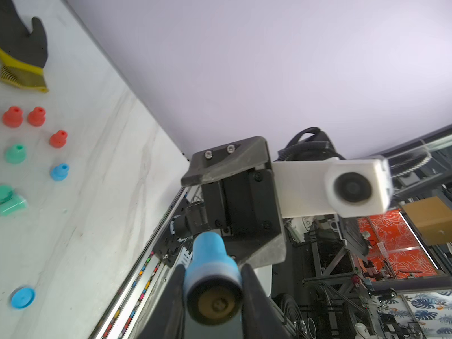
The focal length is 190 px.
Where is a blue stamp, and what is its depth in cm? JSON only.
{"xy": [209, 258], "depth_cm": 8.7}
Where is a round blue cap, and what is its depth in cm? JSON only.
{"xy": [23, 297], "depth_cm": 29.3}
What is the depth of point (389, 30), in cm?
45.6
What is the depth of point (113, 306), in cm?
38.1
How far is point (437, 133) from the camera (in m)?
0.53
